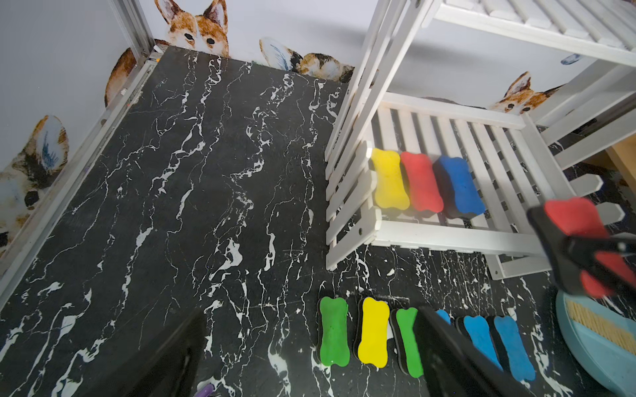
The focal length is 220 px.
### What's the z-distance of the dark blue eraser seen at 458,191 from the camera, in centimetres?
About 23.9 cm from the camera.

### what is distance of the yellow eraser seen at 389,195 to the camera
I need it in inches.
I'd estimate 8.9 in.

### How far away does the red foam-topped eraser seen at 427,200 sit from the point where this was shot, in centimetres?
22.9 cm or so.

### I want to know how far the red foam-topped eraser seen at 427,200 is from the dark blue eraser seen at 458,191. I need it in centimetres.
~4.1 cm

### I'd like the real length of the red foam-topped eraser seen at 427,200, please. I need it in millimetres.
Roughly 66 mm.

